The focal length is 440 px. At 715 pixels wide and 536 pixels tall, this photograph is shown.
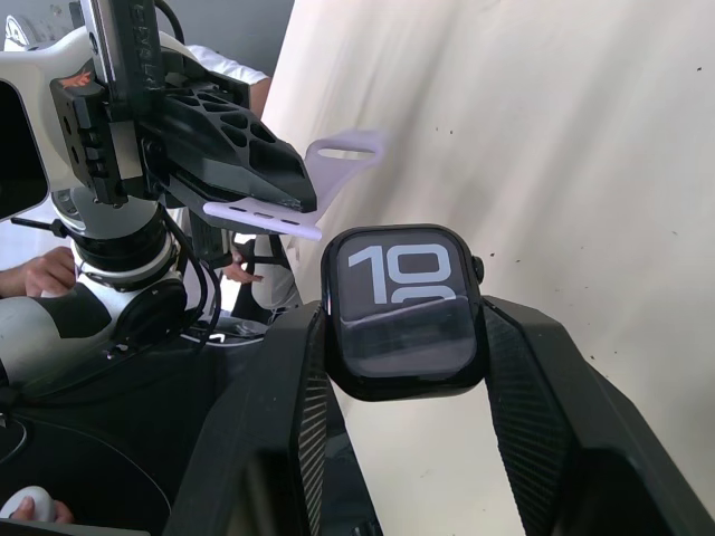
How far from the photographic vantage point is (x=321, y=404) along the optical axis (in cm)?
8.0

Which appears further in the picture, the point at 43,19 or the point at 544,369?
the point at 43,19

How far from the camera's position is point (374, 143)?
0.501 ft

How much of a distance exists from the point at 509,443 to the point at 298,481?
1.62 inches

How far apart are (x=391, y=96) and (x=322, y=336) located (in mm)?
229

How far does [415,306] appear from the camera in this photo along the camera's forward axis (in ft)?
0.302

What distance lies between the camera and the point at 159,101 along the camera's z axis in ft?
0.449

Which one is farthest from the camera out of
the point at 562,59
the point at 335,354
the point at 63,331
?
the point at 63,331

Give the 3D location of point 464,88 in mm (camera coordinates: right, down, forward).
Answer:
(50, -85, 210)

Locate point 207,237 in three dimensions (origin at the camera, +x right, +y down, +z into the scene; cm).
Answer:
(-6.1, -1.2, 17.8)

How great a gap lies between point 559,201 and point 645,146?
0.098 ft

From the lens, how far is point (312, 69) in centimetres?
45.9

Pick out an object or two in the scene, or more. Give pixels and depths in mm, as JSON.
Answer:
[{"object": "strap", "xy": [268, 216], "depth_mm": 109}]

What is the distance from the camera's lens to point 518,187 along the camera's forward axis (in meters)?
0.166

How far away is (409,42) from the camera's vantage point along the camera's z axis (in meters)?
0.272

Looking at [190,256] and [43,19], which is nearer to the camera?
[43,19]

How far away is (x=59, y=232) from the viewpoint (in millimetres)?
287
